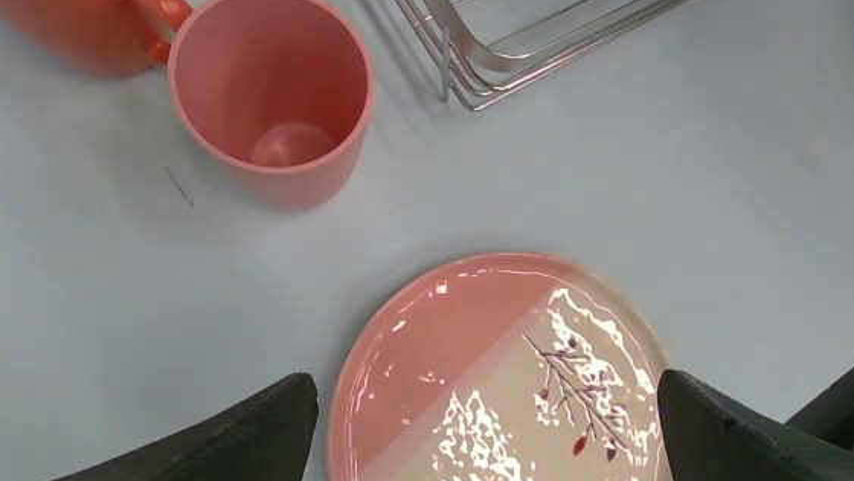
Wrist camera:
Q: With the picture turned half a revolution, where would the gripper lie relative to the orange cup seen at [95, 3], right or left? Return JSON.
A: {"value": "left"}
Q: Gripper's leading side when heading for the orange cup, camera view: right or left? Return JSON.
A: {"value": "left"}
